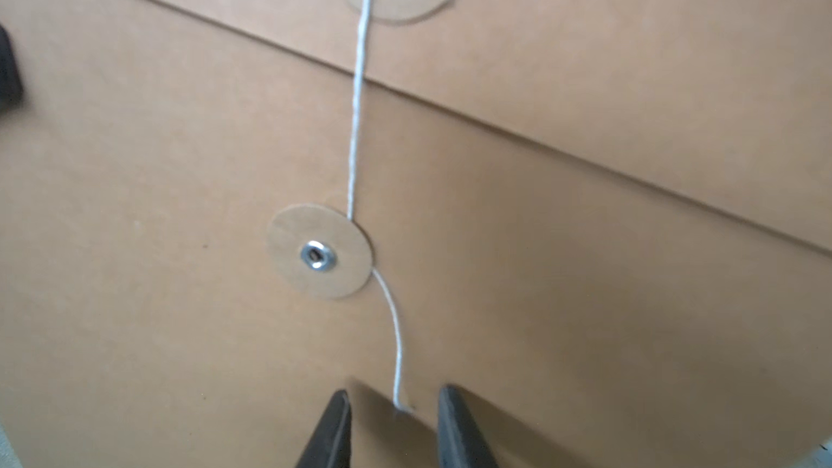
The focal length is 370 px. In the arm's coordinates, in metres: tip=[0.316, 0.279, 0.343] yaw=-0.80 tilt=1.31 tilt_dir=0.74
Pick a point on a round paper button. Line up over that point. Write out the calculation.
Round paper button: pixel (318, 259)
Where the gripper would land: (395, 409)
Error right in the image ≈ -0.022 m
Error up in the image ≈ 0.016 m
Image right, in the arm's axes = (cos(yaw), sin(yaw)) = (cos(-0.80), sin(-0.80)) = (0.697, -0.717)
Image up, in the arm's axes = (-sin(yaw), cos(yaw)) = (0.717, 0.697)
Move = error right × image right + error up × image up = -0.022 × (0.697, -0.717) + 0.016 × (0.717, 0.697) = (-0.004, 0.027) m
New position = tip + move = (0.316, 0.279) + (-0.004, 0.027) = (0.312, 0.306) m
Distance to move = √((-0.004)² + 0.027²) = 0.027 m
Lined up already (within 0.02 m)? 0.027 ≥ 0.02, so no
